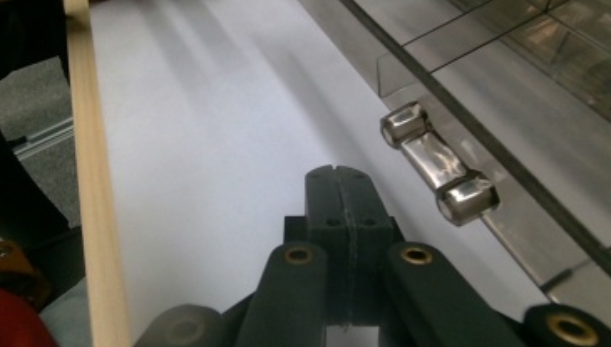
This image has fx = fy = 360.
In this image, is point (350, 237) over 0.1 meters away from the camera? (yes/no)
No.

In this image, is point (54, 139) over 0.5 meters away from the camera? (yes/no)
Yes.

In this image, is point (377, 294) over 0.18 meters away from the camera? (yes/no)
No.

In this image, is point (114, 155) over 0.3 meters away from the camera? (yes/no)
No.

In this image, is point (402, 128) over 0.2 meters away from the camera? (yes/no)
No.

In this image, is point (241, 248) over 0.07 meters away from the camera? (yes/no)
Yes.

